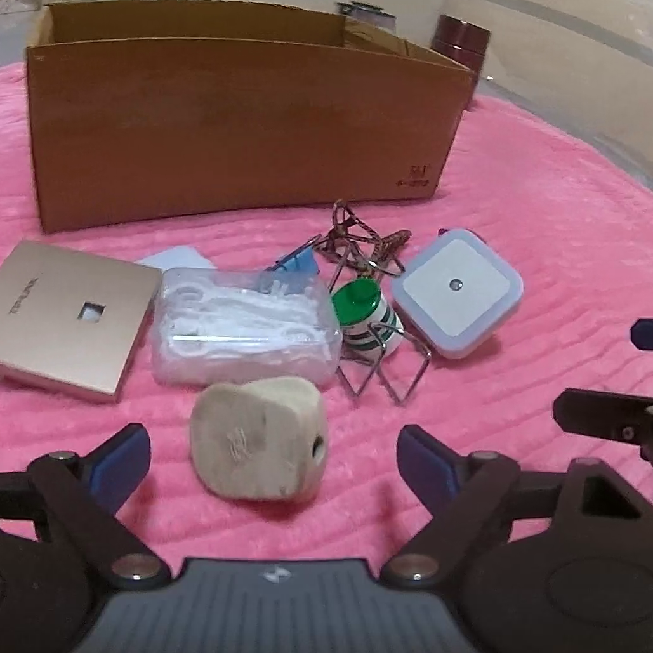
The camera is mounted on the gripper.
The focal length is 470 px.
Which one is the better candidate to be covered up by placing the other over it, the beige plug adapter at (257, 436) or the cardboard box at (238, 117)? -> the beige plug adapter
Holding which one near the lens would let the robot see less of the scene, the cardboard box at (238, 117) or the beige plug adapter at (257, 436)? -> the cardboard box
